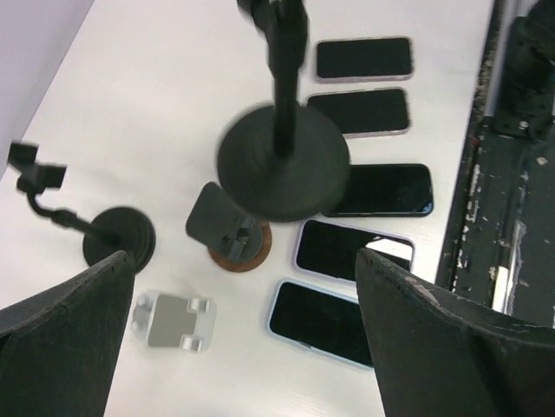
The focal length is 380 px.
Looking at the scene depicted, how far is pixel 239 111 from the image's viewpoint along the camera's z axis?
23.50 inches

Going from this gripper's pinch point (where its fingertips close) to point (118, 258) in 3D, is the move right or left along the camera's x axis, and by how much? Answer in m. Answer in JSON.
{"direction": "left", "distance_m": 0.042}

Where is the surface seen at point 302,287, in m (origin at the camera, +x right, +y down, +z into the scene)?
(0.031, 0.103, 0.498)

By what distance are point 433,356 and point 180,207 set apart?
19.89 inches

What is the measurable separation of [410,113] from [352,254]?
23.2cm

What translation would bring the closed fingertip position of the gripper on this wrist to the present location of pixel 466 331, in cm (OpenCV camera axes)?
(5.0, 0.5, -7.3)

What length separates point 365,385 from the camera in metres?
0.465

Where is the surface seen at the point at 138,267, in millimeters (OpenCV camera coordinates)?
(-201, 84, 525)

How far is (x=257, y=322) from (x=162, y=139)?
0.324 m

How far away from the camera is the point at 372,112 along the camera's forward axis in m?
0.568

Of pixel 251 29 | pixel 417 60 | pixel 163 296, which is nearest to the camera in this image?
pixel 163 296

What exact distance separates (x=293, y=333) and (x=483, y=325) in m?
0.426

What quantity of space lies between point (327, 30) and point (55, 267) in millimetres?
576

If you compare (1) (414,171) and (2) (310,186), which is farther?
(1) (414,171)

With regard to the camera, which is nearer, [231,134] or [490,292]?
[231,134]

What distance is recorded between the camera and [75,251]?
21.73 inches

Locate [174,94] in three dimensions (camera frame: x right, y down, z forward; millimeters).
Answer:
(-174, -192, 620)

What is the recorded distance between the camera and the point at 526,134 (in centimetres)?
53.5

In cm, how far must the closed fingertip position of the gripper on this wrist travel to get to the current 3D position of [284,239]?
38.2

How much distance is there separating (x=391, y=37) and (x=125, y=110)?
45.2cm

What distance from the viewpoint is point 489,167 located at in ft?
1.748

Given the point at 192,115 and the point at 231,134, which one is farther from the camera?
the point at 192,115

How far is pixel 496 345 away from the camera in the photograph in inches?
2.63

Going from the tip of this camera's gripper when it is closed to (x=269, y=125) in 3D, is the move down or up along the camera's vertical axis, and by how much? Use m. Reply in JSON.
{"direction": "up", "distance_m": 0.088}

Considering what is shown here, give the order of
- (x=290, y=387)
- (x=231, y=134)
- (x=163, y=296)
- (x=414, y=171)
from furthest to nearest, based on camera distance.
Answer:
(x=414, y=171) > (x=290, y=387) > (x=163, y=296) > (x=231, y=134)

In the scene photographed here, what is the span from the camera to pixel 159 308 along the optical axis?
16.54 inches

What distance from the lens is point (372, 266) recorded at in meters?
0.129
